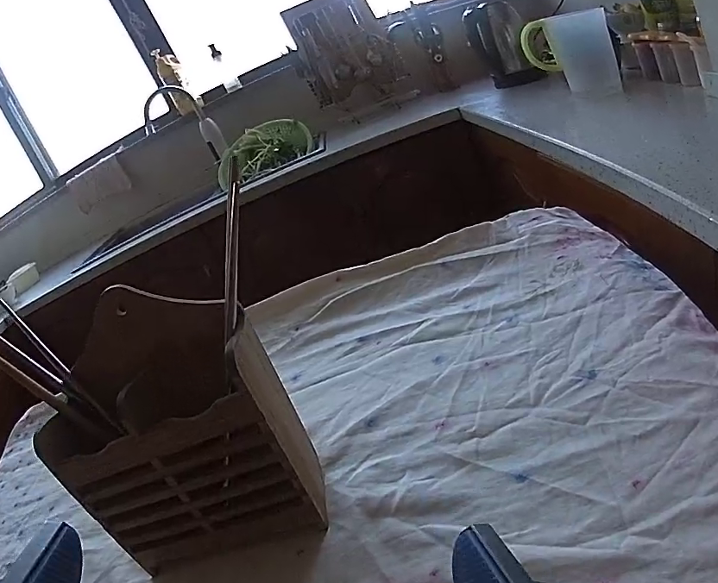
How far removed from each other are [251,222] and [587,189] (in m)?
0.881

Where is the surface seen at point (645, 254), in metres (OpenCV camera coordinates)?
(0.329, -0.054, 0.548)

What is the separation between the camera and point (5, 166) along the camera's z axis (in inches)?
74.80

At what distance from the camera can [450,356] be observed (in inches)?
17.43

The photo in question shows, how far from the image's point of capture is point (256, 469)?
0.299 meters

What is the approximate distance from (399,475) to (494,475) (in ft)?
0.219

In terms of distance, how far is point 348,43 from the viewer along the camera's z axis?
4.923ft

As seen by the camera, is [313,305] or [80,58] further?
[80,58]

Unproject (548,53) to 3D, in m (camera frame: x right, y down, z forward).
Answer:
(0.393, -0.484, 0.950)

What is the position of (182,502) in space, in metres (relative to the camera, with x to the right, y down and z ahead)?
(-0.109, 0.132, 0.302)

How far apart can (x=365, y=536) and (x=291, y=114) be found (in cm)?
163.0

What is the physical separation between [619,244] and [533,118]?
444 mm

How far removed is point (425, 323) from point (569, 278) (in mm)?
146

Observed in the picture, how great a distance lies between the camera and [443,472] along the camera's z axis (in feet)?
1.086

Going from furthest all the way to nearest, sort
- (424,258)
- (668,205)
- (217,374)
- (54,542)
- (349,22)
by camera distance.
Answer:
(349,22) > (424,258) > (668,205) > (217,374) > (54,542)

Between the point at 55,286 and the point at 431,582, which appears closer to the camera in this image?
the point at 431,582

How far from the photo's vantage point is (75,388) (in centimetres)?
32.4

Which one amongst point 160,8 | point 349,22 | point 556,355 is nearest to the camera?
point 556,355

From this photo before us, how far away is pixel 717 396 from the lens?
0.937ft

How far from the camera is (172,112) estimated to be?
1.726m

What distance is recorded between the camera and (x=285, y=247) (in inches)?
53.60

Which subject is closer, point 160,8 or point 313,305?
point 313,305

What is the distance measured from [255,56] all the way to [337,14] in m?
0.455
